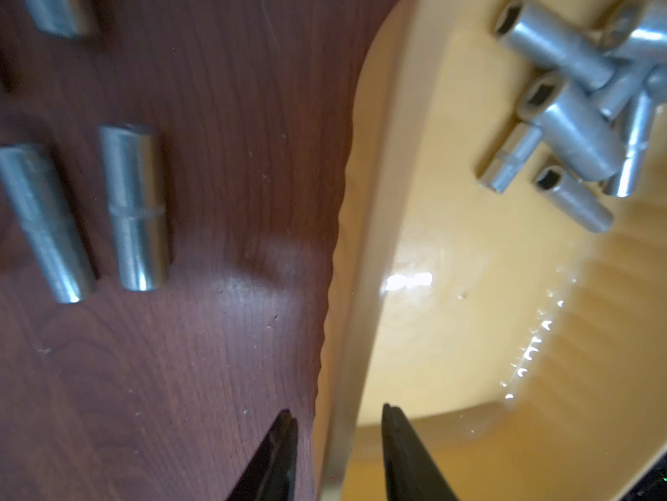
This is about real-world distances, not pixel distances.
Determine the distance from the point at [651, 304] to the point at [89, 201].
23.6 cm
Determine the distance from the point at [326, 154] to the point at [655, 435].
18.8 cm
Determine the distance from the point at [105, 237] to the point at [629, 471].
24.8 cm
